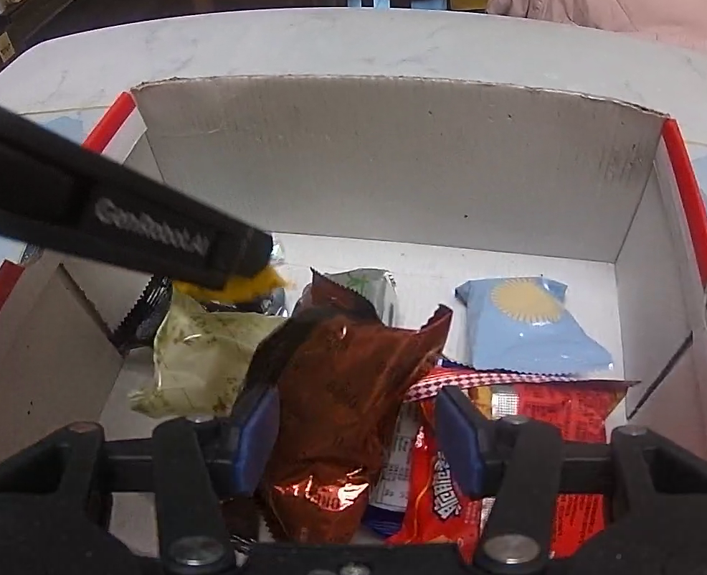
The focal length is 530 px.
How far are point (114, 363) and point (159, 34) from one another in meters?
0.43

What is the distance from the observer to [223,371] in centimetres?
20.6

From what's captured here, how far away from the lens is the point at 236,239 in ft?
0.40

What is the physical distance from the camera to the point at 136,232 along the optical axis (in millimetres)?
99

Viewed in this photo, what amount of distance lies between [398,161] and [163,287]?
0.14m

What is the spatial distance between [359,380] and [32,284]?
0.15 m

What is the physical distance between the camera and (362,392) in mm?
157

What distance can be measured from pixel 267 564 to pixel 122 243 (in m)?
0.07

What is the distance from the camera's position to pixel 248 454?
104 mm

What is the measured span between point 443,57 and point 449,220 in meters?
0.23

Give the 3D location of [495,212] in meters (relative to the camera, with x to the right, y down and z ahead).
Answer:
(0.076, -0.040, 0.280)

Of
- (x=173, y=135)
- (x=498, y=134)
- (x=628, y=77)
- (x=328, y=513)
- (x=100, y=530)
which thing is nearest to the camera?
(x=100, y=530)

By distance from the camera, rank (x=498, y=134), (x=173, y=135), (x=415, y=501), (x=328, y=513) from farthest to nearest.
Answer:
(x=173, y=135)
(x=498, y=134)
(x=415, y=501)
(x=328, y=513)

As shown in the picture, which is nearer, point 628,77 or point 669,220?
point 669,220

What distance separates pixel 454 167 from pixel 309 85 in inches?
3.29

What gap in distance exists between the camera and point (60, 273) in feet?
0.72

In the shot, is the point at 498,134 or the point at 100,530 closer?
the point at 100,530

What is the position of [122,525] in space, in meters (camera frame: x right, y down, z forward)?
(-0.112, 0.116, 0.224)

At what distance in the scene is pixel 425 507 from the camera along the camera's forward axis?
0.18 m

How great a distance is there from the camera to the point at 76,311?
232 mm

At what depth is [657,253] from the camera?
0.21m

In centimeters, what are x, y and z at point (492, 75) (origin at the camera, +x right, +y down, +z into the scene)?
(11.8, -17.9, 41.9)

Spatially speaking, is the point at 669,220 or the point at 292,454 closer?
the point at 292,454
